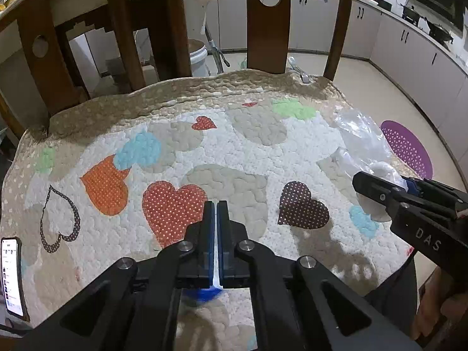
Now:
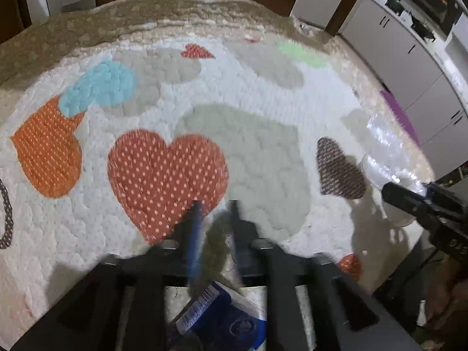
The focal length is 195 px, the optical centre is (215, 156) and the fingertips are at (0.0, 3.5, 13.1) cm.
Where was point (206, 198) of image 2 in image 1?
[193, 221]
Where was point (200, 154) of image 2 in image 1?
[193, 196]
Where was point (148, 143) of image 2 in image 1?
[165, 189]
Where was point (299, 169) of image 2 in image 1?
[262, 206]
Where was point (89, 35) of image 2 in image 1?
[129, 111]
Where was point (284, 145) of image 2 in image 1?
[253, 190]
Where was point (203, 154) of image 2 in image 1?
[195, 196]
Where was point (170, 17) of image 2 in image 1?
[186, 94]
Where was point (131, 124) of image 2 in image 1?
[157, 177]
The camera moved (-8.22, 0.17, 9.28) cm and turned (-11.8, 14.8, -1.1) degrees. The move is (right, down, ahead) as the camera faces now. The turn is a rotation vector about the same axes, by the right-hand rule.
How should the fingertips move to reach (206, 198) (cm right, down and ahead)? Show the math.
Match in image 1: (193, 221)
Lens distortion: small
Corrected for the turn = (193, 221) rotated by (11.8, -14.8, 1.1) degrees = (141, 180)
Shift in x = 141 − 206 = -65 px
Pixels from centre = 141 − 215 = -74 px
Depth = (focal length × move right − pixels from centre × move ahead) / shift = (195 × (-8.22) − (-74) × 9.28) / (-65) = (-1602.9 − (-686.72)) / (-65) = -916.18 / (-65) = 14.1 cm
Right of the camera = (x − centre x) × depth / focal length = (206 − 215) × 14.1 / 195 = -0.7 cm
Down from the camera = (y − centre y) × depth / focal length = (198 − 156) × 14.1 / 195 = 3.0 cm
Offset = (right, down, depth) − fingertips = (-0.7, 3.0, 14.1) − (0.0, 3.5, 13.1) = (-0.7, -0.5, 1.0) cm
Is that point where the fingertips would close? maybe
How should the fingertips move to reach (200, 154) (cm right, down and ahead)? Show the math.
Match in image 1: (193, 196)
Lens distortion: small
Corrected for the turn = (193, 196) rotated by (11.8, -14.8, 1.1) degrees = (140, 155)
Shift in x = 140 − 200 = -60 px
Pixels from centre = 140 − 215 = -75 px
Depth = (focal length × move right − pixels from centre × move ahead) / shift = (195 × (-8.22) − (-75) × 9.28) / (-60) = (-1602.9 − (-696)) / (-60) = -906.9 / (-60) = 15.1 cm
Right of the camera = (x − centre x) × depth / focal length = (200 − 215) × 15.1 / 195 = -1.2 cm
Down from the camera = (y − centre y) × depth / focal length = (154 − 156) × 15.1 / 195 = -0.2 cm
Offset = (right, down, depth) − fingertips = (-1.2, -0.2, 15.1) − (0.0, 3.5, 13.1) = (-1.2, -3.7, 2.0) cm
Is that point where the fingertips would close? no
